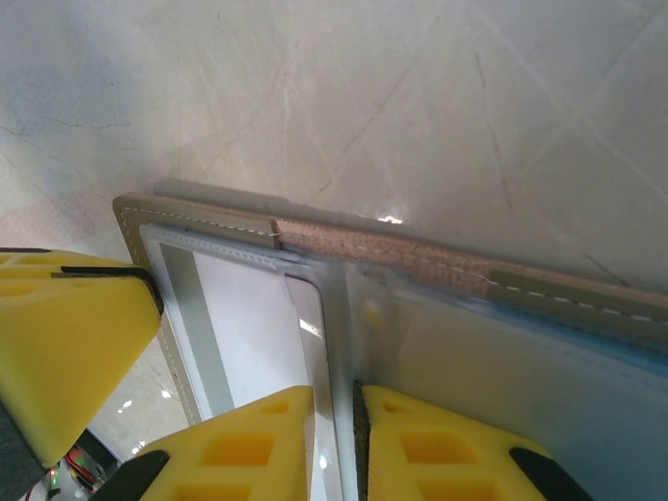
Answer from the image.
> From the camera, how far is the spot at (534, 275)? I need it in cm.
The distance between the lens and the spot at (534, 275) is 6 cm.
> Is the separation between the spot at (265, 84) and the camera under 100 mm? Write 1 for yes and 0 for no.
1
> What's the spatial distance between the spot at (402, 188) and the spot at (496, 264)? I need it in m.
The direct distance between the spot at (402, 188) and the spot at (496, 264) works out to 0.02 m.
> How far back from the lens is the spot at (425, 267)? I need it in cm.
The spot at (425, 267) has a depth from the camera of 7 cm.
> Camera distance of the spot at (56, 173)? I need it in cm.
The distance between the lens and the spot at (56, 173) is 15 cm.
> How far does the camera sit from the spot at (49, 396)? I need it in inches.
The spot at (49, 396) is at a depth of 3 in.
